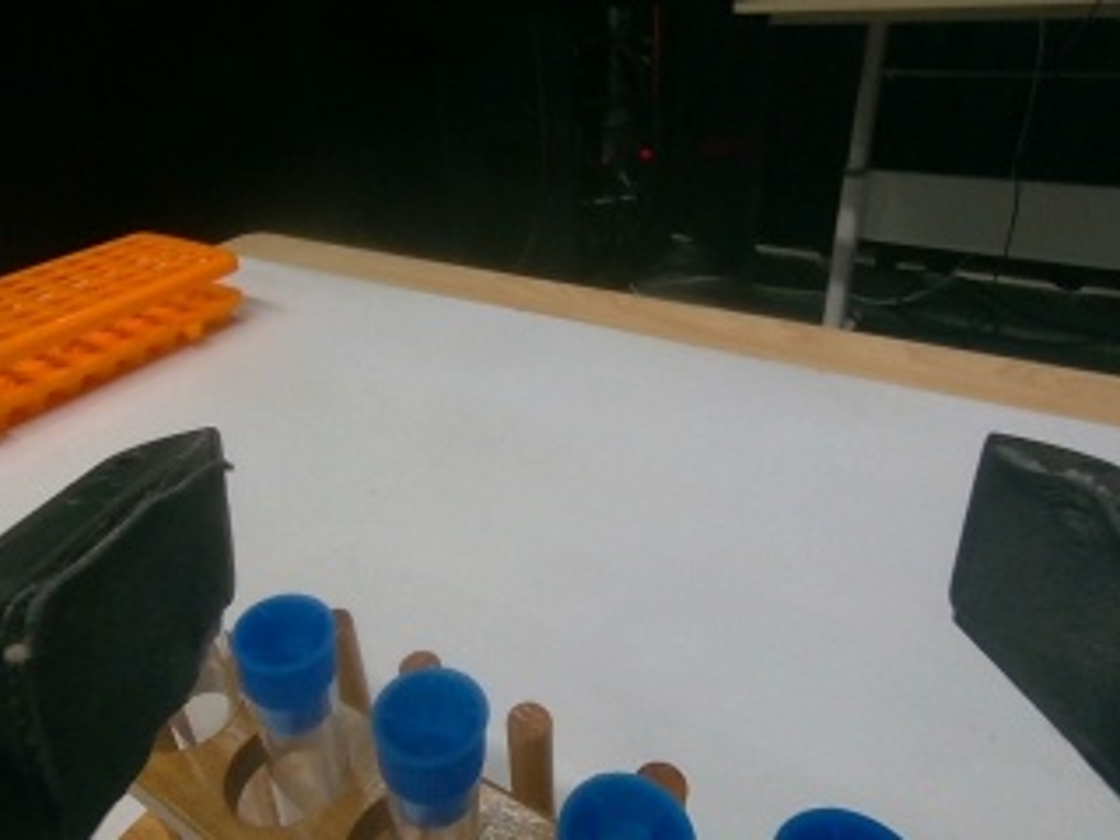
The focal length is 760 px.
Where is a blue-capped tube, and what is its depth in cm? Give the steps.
Location: (428, 715)
Edge pixels: (379, 754), (484, 754)
Size in pixels = 484 - 379 = 105 px
True size ≈ 1.4 cm
Depth = focal length * true size / size in pixels = 760 * 1.4 / 105 = 10.1 cm
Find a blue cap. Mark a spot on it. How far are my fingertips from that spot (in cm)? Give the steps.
Where the fingertips would meet: pixel (573, 463), depth ≈ 11.2 cm
Blue cap: pixel (285, 628), depth ≈ 12.5 cm
Forward = object depth - fingertip depth = 12.5 - 11.2 = 1.3 cm
Right of the fingertips ≈ -4.6 cm
Down from the fingertips ≈ 2.8 cm
Distance = sqrt(forward^2 + right^2 + down^2) = sqrt(1.3^2 + (-4.6)^2 + 2.8^2) = 5.5 cm
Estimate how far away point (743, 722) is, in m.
0.24
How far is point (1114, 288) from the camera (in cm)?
178.3
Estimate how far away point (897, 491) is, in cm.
32.8
